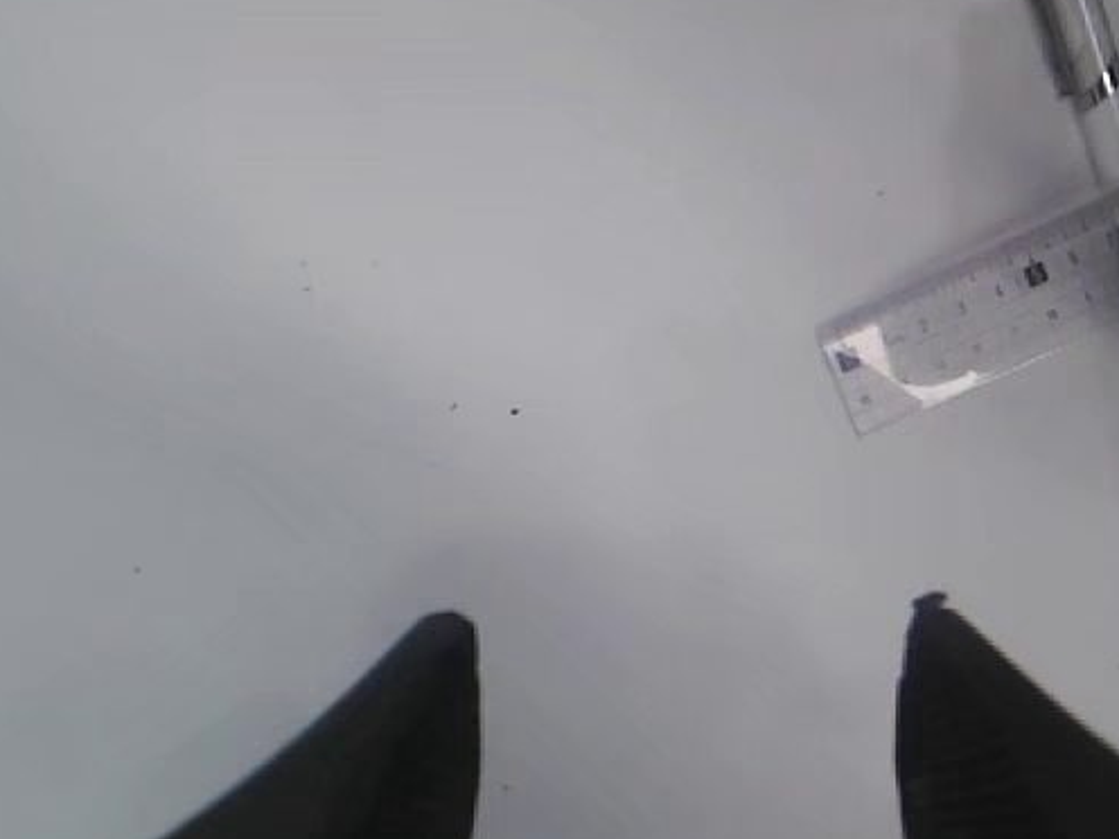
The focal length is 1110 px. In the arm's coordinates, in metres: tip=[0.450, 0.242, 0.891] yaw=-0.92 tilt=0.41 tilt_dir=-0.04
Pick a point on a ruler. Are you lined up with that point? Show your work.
Ruler: pixel (1077, 289)
Spot straight below the gripper: (535, 520)
Error right in the picture ≈ 0.125 m
Error up in the picture ≈ 0.050 m
Picture right, in the arm's axes = (cos(yaw), sin(yaw)) = (cos(-0.92), sin(-0.92)) = (0.606, -0.796)
Picture up, in the arm's axes = (-sin(yaw), cos(yaw)) = (0.796, 0.606)
Move = error right × picture right + error up × picture up = 0.125 × (0.606, -0.796) + 0.050 × (0.796, 0.606) = (0.116, -0.069) m
New position = tip + move = (0.450, 0.242) + (0.116, -0.069) = (0.566, 0.173) m
Distance to move = √(0.116² + (-0.069)²) = 0.135 m
Lined up (within 0.02 m)? 0.135 ≥ 0.02, so no
